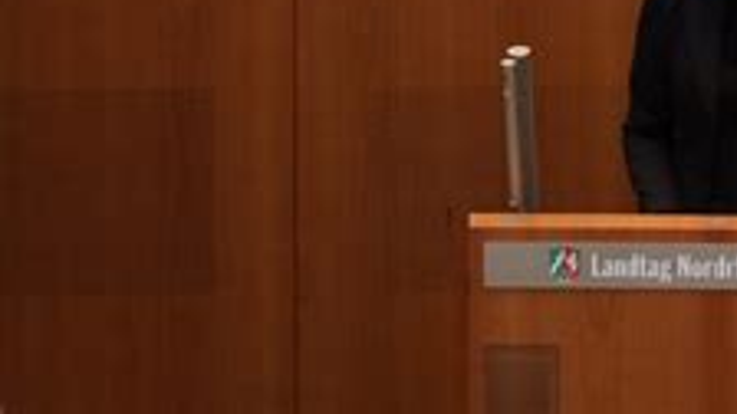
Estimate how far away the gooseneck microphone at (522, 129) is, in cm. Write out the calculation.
Edge pixels: (515, 44), (525, 212)
Physical size across the view ≈ 26.6 cm
Apparent size = √((525 − 515)² + (212 − 44)²) = 168 px
Focal length ≈ 6570 px
Depth = focal length × physical size / apparent size = 6570 × 26.6 / 168 = 1040.2 cm
